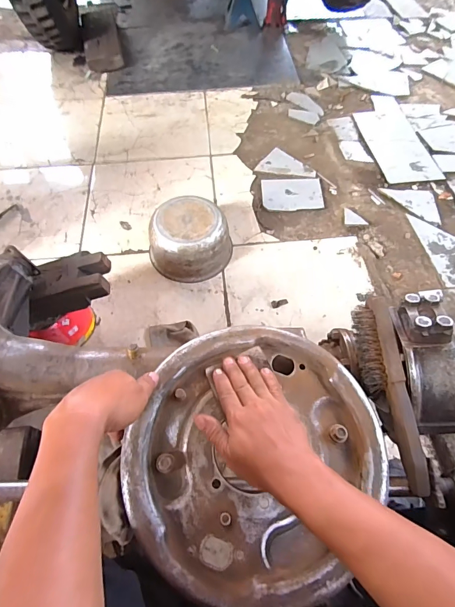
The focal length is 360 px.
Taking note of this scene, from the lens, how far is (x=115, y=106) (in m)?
1.347

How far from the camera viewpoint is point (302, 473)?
345mm

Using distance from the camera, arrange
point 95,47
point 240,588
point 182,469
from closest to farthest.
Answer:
point 240,588 → point 182,469 → point 95,47

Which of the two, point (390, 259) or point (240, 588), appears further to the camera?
point (390, 259)

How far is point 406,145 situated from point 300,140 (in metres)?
0.364

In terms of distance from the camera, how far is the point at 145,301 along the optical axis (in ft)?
3.083

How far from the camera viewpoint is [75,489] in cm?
29.2

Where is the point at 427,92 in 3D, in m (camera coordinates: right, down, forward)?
(0.782, -0.826, 1.389)

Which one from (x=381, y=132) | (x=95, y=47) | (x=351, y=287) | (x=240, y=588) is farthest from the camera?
(x=95, y=47)

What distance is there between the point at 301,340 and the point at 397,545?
0.796 feet

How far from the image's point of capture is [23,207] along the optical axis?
3.589 ft

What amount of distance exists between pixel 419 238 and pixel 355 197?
23.1 centimetres

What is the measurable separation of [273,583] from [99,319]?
27.52 inches

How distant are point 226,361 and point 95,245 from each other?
0.710 meters

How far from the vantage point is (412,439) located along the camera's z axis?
1.384 feet

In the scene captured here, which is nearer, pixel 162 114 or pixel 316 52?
pixel 162 114

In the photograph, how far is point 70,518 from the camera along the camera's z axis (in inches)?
11.04

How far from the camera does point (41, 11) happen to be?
4.182 ft

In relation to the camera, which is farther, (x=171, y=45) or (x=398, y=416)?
(x=171, y=45)

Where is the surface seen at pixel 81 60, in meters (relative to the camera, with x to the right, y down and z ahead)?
(-0.627, -1.041, 1.507)

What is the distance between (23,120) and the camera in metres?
1.319

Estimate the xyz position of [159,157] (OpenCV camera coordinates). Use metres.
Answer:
(-0.235, -0.505, 1.224)

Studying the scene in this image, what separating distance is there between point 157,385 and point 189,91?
1334mm
